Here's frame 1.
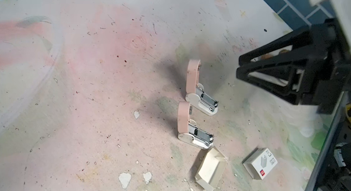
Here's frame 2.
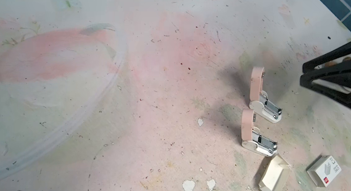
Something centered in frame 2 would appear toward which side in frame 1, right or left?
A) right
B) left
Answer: B
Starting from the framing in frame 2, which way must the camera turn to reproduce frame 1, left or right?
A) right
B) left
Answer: A
